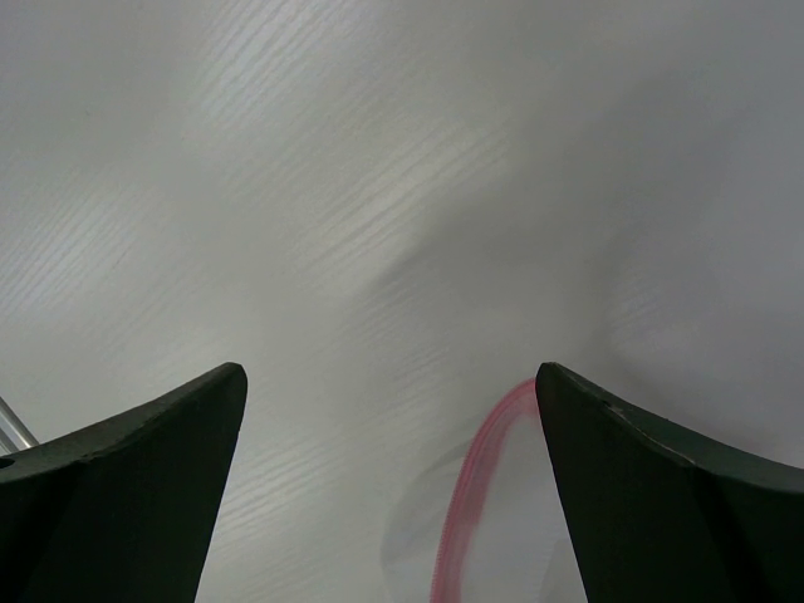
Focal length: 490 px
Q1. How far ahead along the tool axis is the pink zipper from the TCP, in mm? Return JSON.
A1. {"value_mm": 18}

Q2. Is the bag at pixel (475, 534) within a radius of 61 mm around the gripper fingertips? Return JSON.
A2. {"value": false}

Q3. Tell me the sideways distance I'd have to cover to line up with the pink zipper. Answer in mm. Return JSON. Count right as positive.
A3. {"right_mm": 52}

